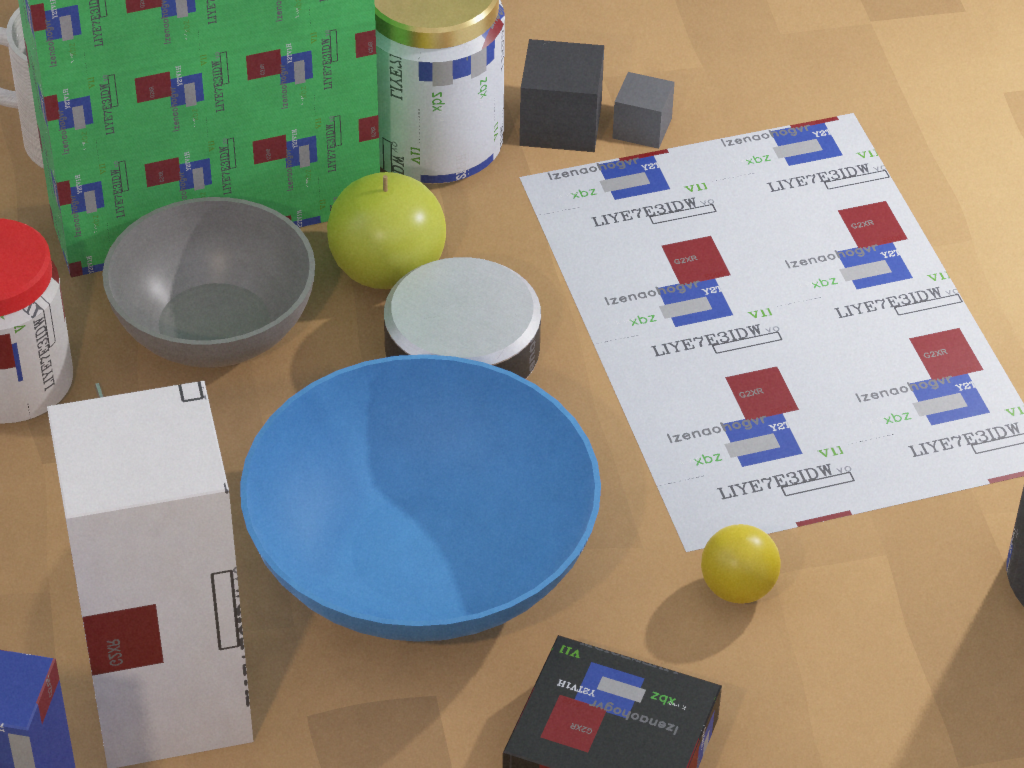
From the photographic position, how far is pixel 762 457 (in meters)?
1.420

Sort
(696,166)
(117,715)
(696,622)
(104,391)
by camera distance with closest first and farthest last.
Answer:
(117,715)
(696,622)
(104,391)
(696,166)

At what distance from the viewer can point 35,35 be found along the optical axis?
1.380 m

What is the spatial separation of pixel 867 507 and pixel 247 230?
0.377 metres

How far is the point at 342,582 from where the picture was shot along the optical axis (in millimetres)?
1351

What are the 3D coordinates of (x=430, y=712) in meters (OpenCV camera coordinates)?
(-0.040, 0.160, 1.303)

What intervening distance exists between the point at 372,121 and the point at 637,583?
317mm

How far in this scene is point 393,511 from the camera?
1386mm

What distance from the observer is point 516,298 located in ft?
4.758

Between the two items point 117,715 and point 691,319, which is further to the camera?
point 691,319

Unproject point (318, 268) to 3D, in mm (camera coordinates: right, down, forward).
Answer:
(-109, -65, 1515)

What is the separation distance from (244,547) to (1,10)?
470mm

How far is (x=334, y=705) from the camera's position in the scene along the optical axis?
4.281ft

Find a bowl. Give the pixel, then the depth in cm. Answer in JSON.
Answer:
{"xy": [209, 280], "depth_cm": 149.8}

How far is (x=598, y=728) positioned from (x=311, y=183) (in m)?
0.405

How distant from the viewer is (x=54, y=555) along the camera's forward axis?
1368mm

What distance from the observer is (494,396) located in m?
1.393

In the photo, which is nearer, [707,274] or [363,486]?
[363,486]
